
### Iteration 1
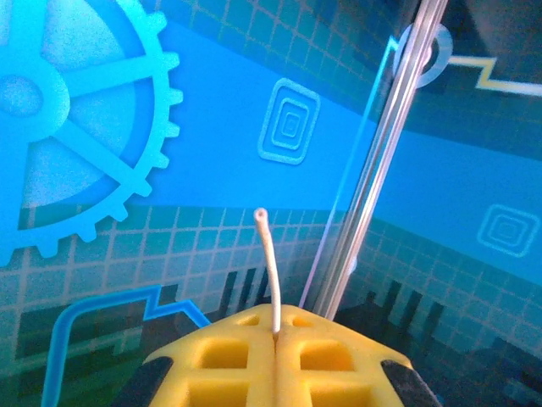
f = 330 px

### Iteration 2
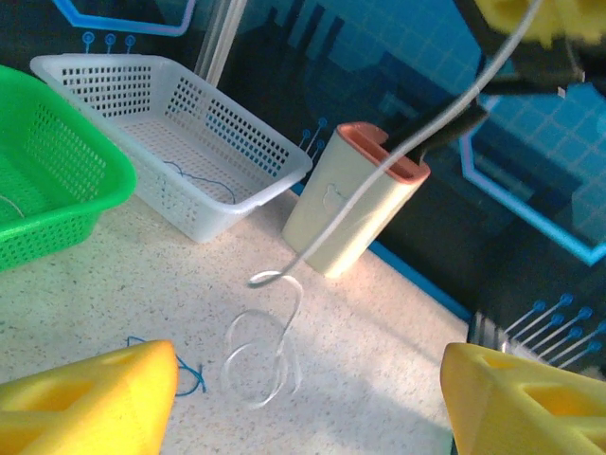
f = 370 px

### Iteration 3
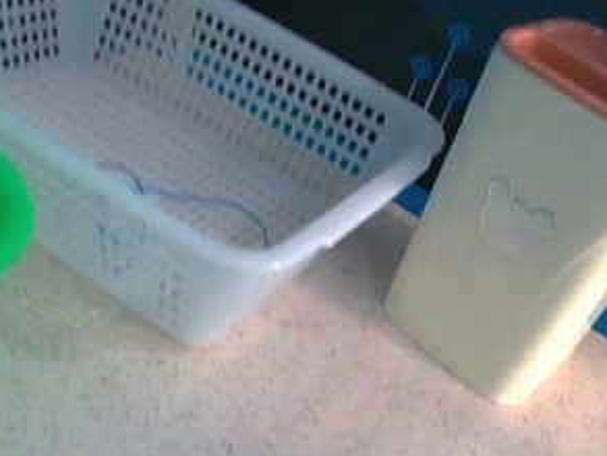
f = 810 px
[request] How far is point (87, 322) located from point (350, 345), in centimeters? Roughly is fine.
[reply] 17 cm
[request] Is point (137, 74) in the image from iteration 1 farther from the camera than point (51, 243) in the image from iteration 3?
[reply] no
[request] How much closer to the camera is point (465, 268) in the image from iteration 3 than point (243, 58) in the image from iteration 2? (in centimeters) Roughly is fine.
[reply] 25 cm
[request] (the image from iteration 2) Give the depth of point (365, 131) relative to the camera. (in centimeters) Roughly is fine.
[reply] 55 cm
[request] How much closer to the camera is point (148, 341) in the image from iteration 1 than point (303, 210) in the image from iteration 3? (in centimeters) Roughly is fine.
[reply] 18 cm
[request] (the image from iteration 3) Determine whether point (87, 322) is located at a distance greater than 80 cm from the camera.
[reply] no
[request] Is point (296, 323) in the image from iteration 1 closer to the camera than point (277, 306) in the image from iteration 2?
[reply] yes
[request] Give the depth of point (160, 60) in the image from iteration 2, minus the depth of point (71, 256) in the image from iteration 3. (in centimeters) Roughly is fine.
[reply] 16 cm
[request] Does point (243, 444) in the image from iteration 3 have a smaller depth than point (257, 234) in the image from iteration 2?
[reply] yes
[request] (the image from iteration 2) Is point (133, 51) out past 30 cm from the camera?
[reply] yes
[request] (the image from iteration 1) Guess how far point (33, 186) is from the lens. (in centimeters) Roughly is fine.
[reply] 28 cm
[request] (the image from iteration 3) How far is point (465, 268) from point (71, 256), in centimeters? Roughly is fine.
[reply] 24 cm
